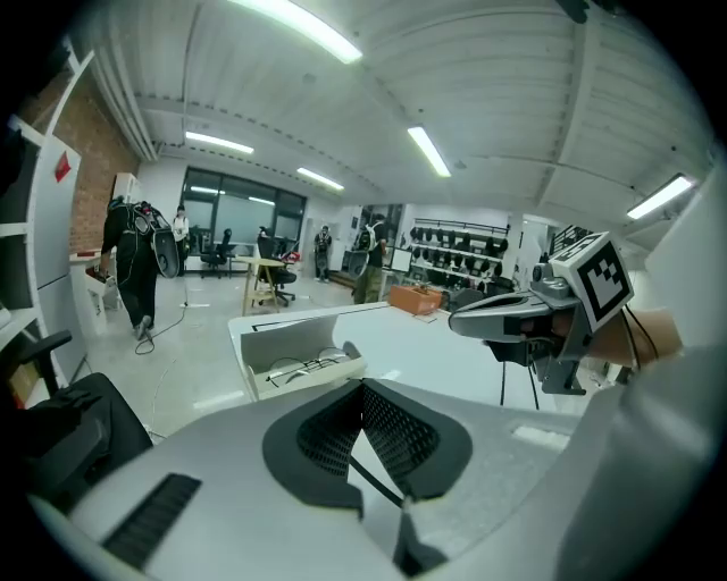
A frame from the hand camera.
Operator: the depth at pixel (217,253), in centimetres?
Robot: That's 325.2 centimetres.
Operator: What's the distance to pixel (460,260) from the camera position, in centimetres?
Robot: I'd estimate 304.3 centimetres.
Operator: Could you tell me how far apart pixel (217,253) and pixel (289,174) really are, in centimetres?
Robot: I'd say 277.6 centimetres.
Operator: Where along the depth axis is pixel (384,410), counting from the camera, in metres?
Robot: It's roughly 0.076 metres from the lens.
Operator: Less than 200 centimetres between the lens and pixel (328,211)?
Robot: No.
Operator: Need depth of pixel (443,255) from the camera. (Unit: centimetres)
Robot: About 327.6 centimetres from the camera.
